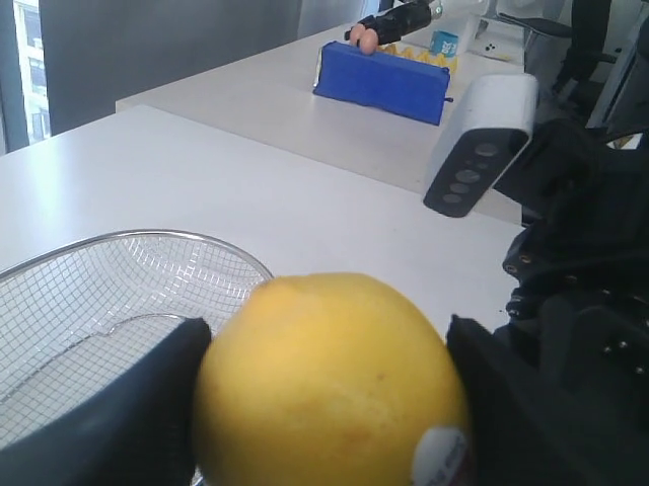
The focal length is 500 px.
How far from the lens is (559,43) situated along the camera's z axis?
8.509 feet

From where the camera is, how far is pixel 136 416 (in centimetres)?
7.6

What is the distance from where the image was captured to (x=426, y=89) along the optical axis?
3.329 feet

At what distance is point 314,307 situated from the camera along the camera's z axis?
3.90 inches

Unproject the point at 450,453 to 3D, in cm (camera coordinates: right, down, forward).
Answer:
(2.2, 4.1, 8.9)

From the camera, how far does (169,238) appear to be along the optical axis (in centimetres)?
42.0

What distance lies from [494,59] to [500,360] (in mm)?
1762

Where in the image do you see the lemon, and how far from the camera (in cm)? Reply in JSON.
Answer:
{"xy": [330, 381], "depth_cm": 8.8}

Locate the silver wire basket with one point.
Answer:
(111, 294)

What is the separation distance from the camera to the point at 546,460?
68 millimetres

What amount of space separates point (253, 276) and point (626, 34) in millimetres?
2774

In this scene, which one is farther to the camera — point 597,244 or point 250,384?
point 597,244

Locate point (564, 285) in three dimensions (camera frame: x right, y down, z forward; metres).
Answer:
(0.102, 0.027, 0.213)

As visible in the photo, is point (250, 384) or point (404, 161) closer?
point (250, 384)

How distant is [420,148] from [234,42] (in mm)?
977

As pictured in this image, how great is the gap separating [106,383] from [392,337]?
0.332m

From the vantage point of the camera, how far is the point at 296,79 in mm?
1145

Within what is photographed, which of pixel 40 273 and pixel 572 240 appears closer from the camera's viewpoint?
pixel 572 240

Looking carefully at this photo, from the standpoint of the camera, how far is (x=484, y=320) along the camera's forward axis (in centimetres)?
49.7

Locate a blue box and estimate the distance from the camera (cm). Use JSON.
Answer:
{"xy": [383, 84], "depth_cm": 103.3}
